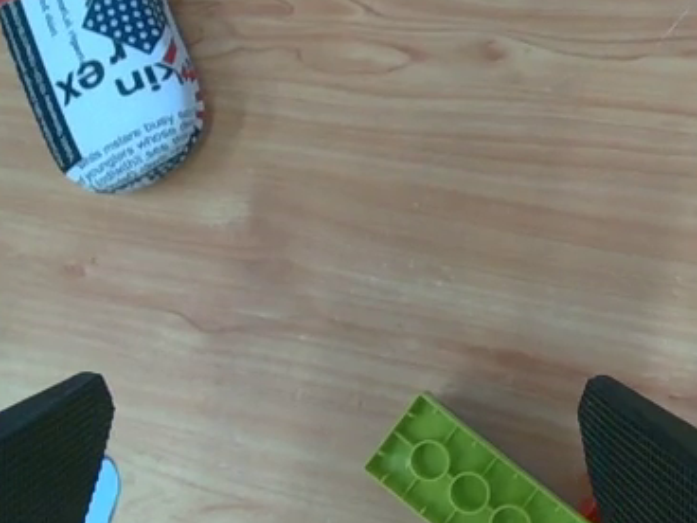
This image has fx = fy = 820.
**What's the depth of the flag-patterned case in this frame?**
0.296 meters

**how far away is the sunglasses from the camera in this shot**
no sunglasses in this image

